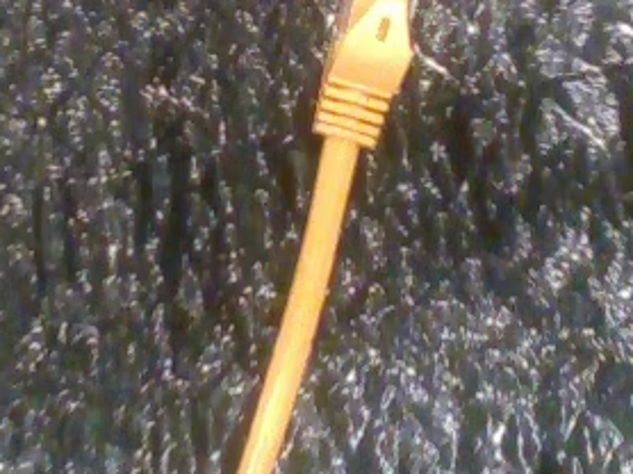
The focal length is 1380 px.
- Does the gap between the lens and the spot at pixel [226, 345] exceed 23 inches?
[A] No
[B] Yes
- A
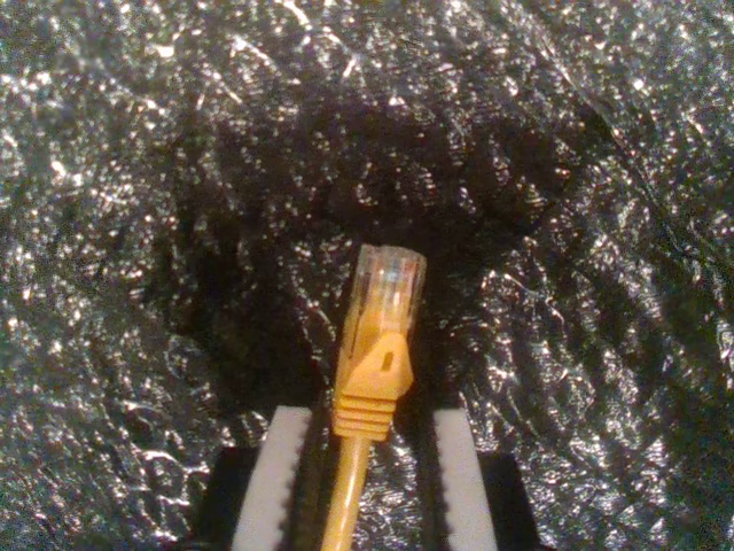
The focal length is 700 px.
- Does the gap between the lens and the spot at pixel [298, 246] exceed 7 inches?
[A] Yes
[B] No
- B
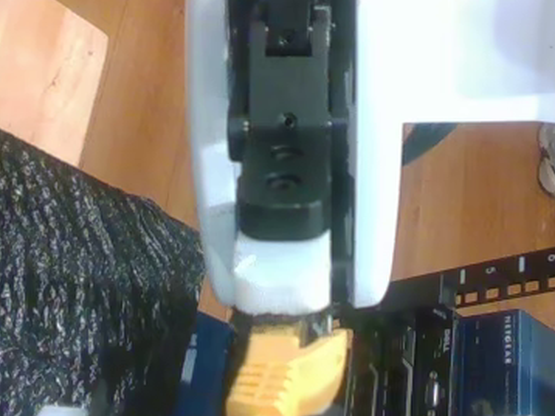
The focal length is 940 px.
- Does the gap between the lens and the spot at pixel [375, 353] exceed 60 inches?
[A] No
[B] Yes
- A
